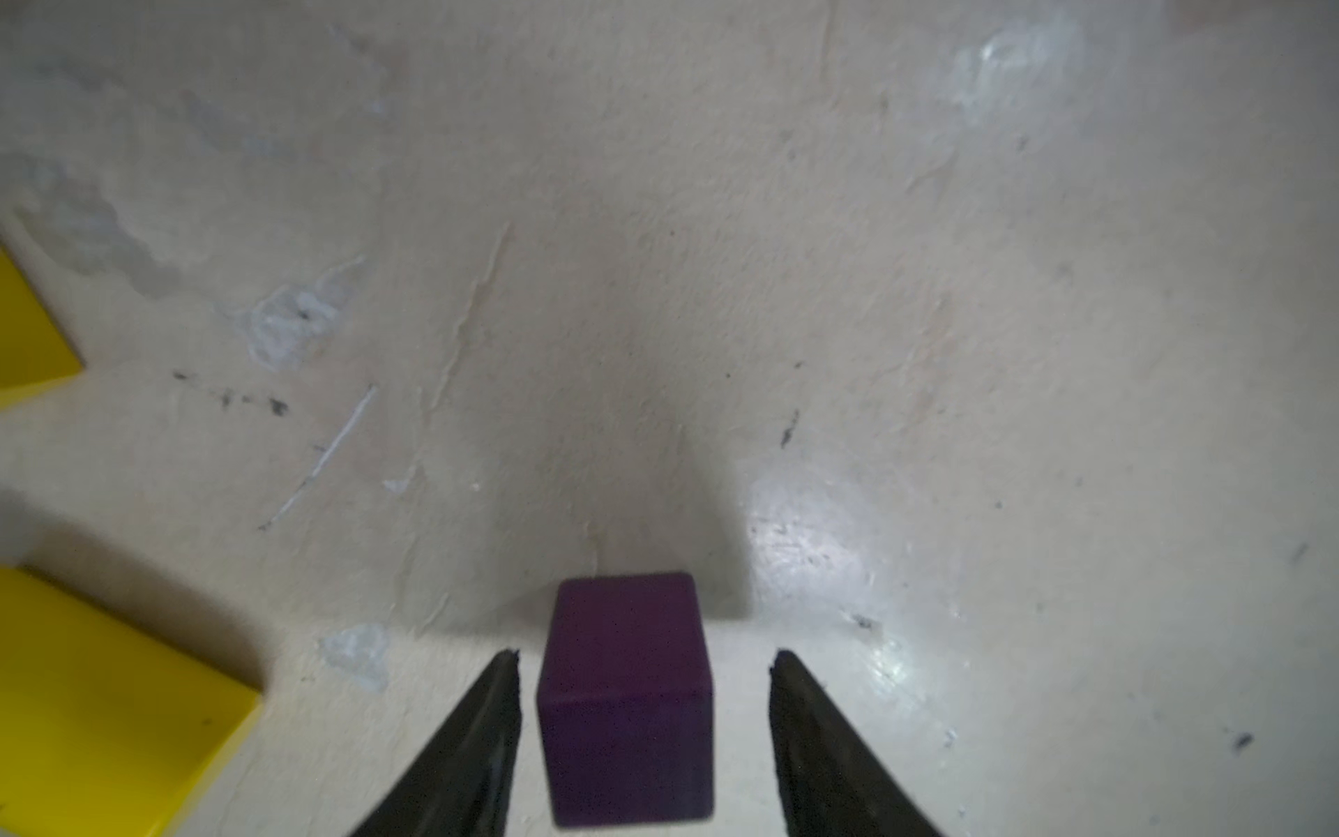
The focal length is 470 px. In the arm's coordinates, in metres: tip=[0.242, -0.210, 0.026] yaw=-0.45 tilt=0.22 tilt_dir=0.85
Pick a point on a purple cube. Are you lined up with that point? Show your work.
Purple cube: at (627, 697)
Where the gripper would land: (648, 670)
Error right in the image ≈ -0.004 m
Error up in the image ≈ 0.010 m, ignoring height (the point only appears below the landing spot because of the viewpoint)
Image right, in the arm's axes = (cos(yaw), sin(yaw)) = (cos(-0.45), sin(-0.45)) = (0.900, -0.435)
Image up, in the arm's axes = (-sin(yaw), cos(yaw)) = (0.435, 0.900)
Move = error right × image right + error up × image up = -0.004 × (0.900, -0.435) + 0.010 × (0.435, 0.900) = (0.001, 0.011) m
New position = tip + move = (0.242, -0.210) + (0.001, 0.011) = (0.243, -0.199) m
Distance to move = √(0.001² + 0.011²) = 0.011 m
Lined up (within 0.02 m)? 0.011 < 0.02, so yes
